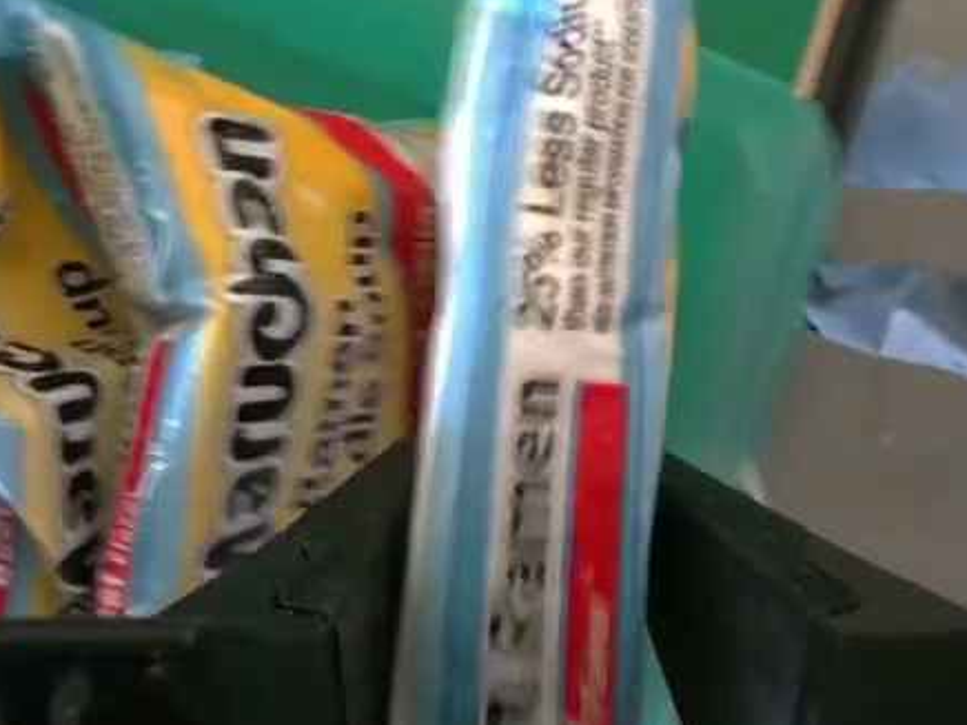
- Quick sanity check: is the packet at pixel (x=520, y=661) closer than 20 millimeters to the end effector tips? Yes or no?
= no
